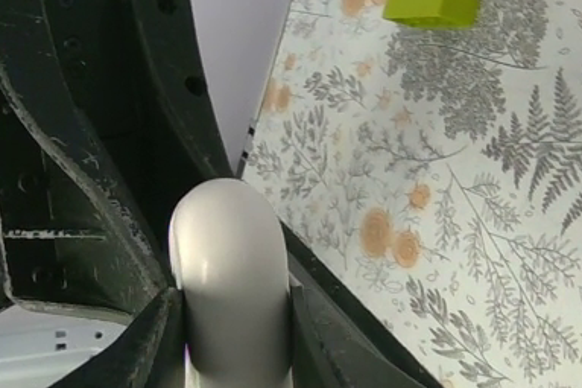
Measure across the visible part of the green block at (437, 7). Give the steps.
Real size ≈ 6.6 cm
Edge pixels: (385, 7), (479, 7)
Apparent size = 479 - 385 = 94 px
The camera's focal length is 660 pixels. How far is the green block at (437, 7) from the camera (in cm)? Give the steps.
Depth = focal length · real size / apparent size = 660 · 6.6 / 94 = 46.3 cm
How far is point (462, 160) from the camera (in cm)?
44.1
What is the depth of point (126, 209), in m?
0.169
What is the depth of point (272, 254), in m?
0.138
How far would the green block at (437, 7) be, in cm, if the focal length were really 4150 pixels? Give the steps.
Depth = focal length · real size / apparent size = 4150 · 6.6 / 94 = 291.4 cm
